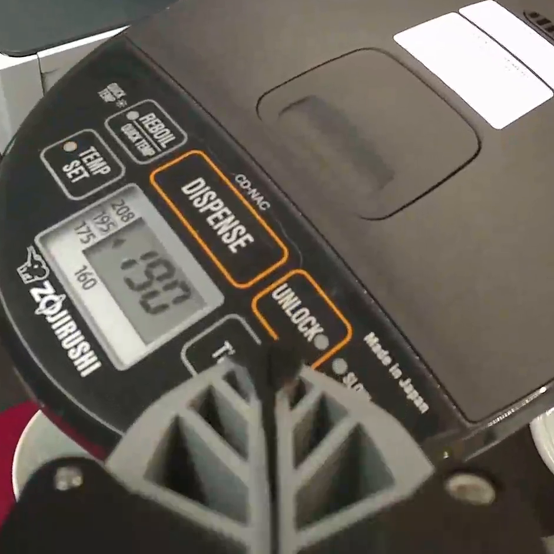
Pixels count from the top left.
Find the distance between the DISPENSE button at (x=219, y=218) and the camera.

I'd say 15.7 cm.

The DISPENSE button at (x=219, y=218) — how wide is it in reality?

It's about 1.9 cm across.

